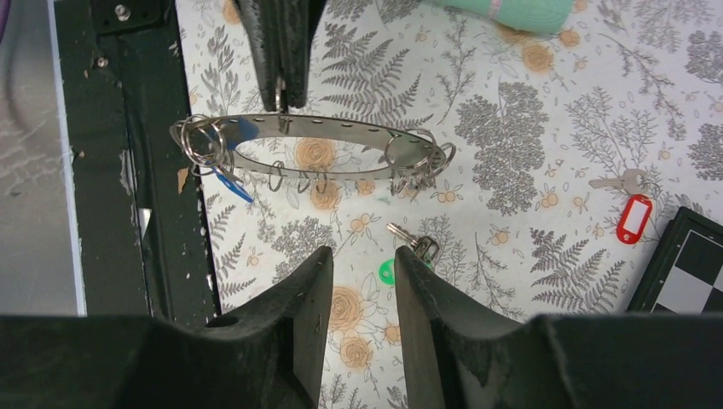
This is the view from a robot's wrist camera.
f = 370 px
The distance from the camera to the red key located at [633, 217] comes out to 33.9cm.
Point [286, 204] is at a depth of 35.2cm.
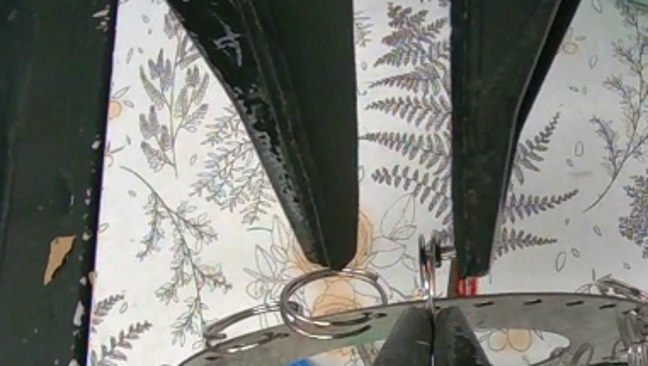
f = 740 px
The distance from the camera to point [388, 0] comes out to 40.6cm.
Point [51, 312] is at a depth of 36.1cm.
